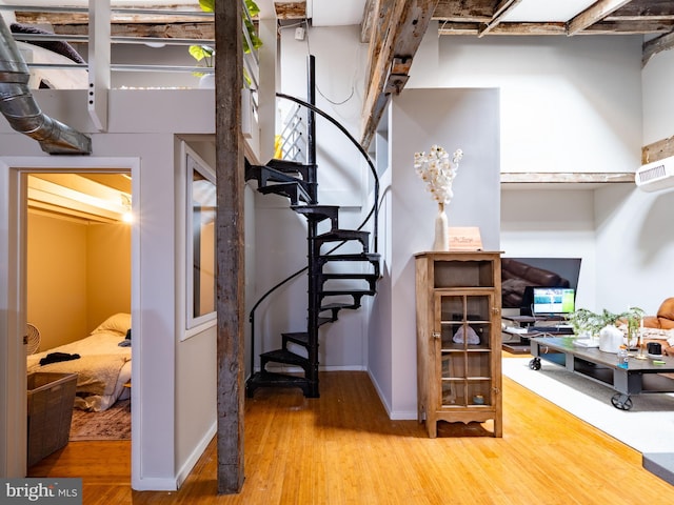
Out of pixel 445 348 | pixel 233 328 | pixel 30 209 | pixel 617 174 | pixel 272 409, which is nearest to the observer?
pixel 233 328

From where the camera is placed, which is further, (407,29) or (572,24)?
(572,24)

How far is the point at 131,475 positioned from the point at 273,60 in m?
3.16

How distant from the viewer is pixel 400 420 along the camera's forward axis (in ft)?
11.0

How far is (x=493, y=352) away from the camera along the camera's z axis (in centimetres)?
305

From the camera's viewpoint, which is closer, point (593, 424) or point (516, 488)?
point (516, 488)

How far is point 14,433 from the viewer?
7.62 ft

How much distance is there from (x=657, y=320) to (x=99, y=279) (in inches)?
308

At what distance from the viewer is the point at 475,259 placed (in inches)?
121

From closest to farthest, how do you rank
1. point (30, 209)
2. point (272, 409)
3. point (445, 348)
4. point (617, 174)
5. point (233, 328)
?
point (233, 328)
point (445, 348)
point (272, 409)
point (30, 209)
point (617, 174)

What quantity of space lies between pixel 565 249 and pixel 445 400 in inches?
185

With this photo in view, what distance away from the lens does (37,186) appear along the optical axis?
354 cm

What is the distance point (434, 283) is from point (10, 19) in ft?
14.4

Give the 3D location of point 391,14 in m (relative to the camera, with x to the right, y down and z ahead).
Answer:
(0.36, -1.57, 2.54)

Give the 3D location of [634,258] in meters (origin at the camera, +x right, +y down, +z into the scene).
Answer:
(4.55, 0.09, 5.88)

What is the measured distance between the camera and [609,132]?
5.84 m

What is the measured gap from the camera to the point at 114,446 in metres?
2.88

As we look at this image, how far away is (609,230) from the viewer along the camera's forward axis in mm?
6230

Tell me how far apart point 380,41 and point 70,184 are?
340cm

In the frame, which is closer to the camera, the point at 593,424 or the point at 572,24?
the point at 593,424

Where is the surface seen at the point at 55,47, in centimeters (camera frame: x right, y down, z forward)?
(-250, -182, 341)

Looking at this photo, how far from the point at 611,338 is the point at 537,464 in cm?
215

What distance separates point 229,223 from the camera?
7.54ft
